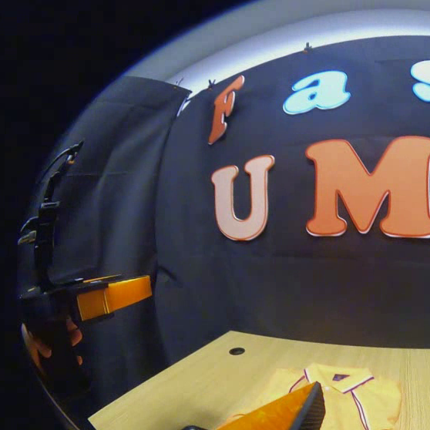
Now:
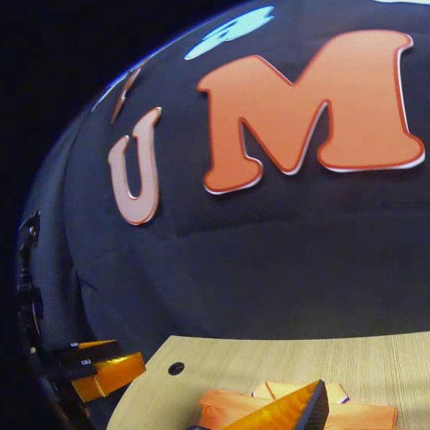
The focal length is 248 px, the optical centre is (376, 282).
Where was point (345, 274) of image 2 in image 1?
[384, 298]
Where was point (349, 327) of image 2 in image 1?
[379, 337]
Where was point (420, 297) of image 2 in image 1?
[429, 318]
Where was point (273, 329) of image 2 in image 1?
[323, 333]
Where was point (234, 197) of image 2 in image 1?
[324, 239]
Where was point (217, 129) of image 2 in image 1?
[320, 193]
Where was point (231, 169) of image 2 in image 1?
[326, 222]
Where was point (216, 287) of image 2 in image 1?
[290, 296]
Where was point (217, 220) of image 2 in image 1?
[307, 252]
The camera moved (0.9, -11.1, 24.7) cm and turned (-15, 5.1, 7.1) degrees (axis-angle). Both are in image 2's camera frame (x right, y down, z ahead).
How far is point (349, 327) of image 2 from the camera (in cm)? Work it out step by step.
In image 1: (379, 337)
Lens distortion: too large to triangulate
Estimated depth ≈ 50.6 cm
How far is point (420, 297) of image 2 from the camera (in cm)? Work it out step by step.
In image 1: (429, 318)
Lens distortion: too large to triangulate
Estimated depth ≈ 45.7 cm
